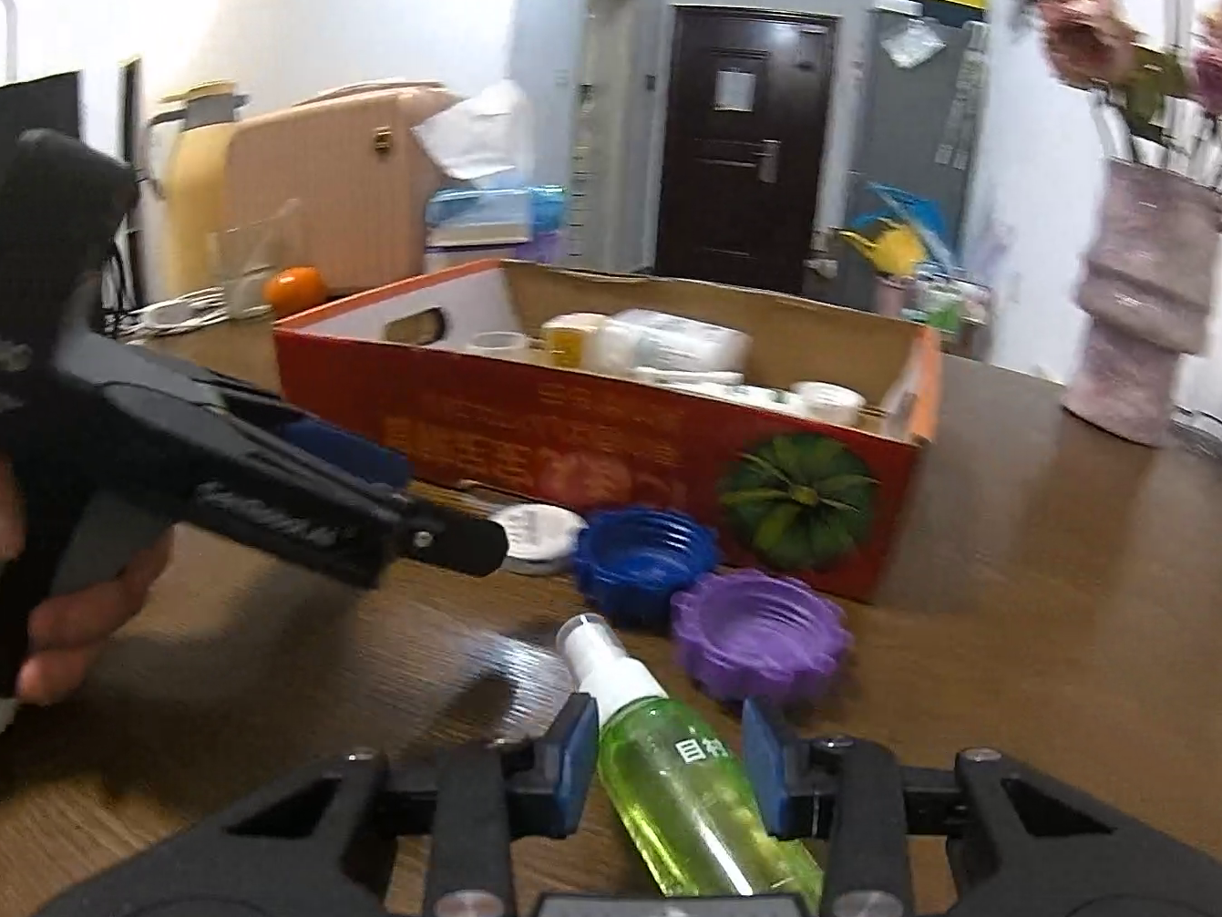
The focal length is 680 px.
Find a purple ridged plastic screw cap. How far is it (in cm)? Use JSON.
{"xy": [753, 634], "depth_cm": 20.9}
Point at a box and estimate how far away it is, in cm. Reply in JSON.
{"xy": [804, 499], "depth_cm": 24.3}
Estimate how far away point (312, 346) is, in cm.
29.5
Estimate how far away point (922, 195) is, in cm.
253.4
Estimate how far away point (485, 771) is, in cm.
8.5
